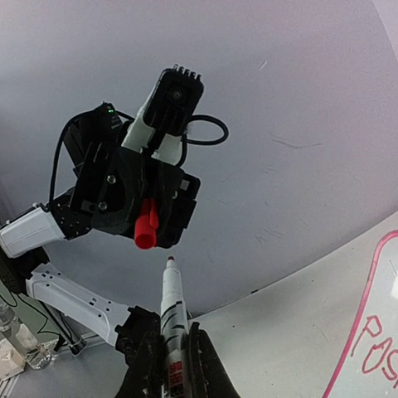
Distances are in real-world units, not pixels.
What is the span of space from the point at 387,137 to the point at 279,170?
321mm

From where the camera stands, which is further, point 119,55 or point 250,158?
point 250,158

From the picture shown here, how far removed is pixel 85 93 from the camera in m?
0.516

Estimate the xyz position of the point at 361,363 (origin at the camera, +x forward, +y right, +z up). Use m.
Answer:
(0.195, 0.145, -0.143)

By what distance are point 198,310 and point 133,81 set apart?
542 mm

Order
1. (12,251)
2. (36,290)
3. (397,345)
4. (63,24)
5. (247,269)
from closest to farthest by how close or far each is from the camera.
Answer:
1. (397,345)
2. (12,251)
3. (36,290)
4. (63,24)
5. (247,269)

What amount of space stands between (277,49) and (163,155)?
1.473ft

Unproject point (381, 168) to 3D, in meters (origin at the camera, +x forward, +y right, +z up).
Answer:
(0.627, 0.468, 0.076)

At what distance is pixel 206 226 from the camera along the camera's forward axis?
0.616 m

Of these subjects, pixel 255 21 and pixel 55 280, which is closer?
pixel 55 280

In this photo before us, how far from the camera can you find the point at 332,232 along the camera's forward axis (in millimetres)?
652

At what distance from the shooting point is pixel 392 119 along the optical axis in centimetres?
59.9

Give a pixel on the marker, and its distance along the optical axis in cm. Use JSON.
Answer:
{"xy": [172, 307], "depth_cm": 10.5}

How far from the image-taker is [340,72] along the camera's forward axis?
1.833 ft

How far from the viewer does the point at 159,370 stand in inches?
2.75

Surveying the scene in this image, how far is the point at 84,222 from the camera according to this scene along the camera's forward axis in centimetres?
33.5

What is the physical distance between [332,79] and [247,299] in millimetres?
536

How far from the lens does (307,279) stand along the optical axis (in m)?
0.596
